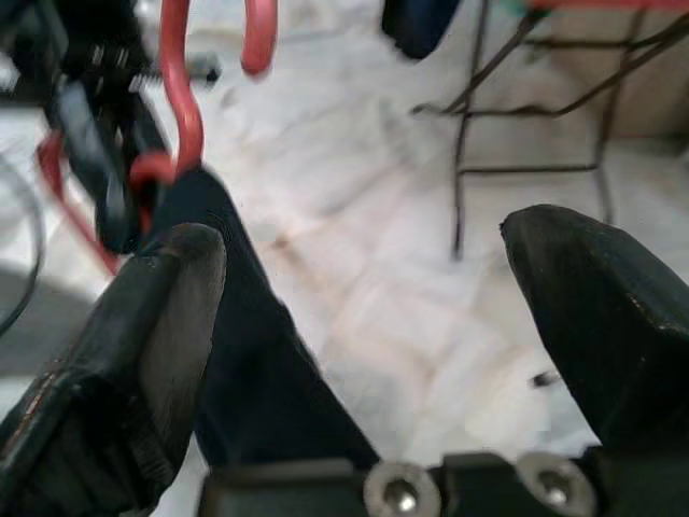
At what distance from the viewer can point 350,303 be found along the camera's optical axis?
3.400ft

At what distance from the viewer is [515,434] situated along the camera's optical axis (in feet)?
2.94

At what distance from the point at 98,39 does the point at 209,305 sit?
0.571 ft

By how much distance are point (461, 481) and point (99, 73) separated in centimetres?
22.0

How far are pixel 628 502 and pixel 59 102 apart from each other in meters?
0.24

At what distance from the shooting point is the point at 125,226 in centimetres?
19.5

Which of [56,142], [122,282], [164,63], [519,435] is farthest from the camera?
[519,435]

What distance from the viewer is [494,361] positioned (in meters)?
0.98

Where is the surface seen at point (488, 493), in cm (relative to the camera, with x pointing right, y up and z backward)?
(2.1, -3.6, -6.3)

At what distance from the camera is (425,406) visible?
0.92m

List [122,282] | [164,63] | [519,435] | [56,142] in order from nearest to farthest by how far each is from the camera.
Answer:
[122,282] < [164,63] < [56,142] < [519,435]

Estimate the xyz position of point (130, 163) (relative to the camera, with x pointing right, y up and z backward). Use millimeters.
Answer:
(-100, 42, -201)

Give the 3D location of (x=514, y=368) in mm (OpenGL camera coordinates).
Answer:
(380, -261, -972)

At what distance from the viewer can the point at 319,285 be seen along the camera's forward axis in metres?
1.06

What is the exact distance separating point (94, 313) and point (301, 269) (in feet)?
3.36

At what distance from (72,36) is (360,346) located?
2.818 ft

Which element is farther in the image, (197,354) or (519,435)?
(519,435)

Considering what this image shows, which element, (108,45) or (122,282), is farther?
(108,45)

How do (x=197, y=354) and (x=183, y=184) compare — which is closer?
(x=197, y=354)

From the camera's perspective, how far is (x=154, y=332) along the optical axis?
0.06 meters

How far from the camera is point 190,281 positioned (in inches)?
2.94

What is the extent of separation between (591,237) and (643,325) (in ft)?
0.06

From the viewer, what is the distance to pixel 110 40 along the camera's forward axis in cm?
19.9
